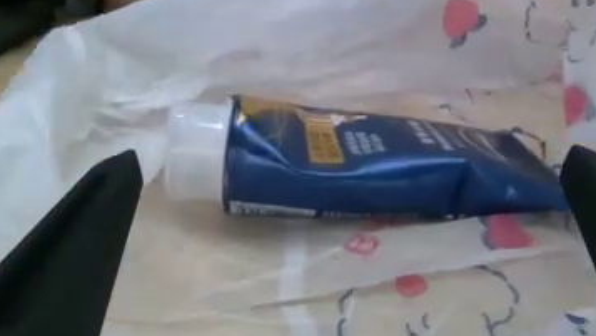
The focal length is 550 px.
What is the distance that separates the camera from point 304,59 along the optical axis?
33.1 centimetres

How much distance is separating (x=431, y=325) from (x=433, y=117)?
15.5cm

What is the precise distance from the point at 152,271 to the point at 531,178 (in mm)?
178

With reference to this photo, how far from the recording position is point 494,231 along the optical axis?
24.7 centimetres

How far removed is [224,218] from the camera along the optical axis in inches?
10.36

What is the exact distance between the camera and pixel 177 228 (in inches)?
10.07

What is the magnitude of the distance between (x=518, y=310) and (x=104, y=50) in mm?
229

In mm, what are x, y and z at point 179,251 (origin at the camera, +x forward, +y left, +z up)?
(243, 52, -37)

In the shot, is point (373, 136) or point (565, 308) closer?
point (565, 308)

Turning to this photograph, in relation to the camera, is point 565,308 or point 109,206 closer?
point 109,206

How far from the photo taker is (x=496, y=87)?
304 mm

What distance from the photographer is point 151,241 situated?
0.810 ft

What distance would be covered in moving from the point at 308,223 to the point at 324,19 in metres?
0.127

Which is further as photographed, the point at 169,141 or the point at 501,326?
the point at 169,141

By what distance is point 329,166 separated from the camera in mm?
249

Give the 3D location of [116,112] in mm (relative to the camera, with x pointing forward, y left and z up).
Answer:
(281, 92, 28)

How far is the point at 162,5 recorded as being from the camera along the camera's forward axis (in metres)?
0.303

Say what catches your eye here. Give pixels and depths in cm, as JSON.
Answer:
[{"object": "tube", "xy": [368, 164], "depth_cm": 25.1}]
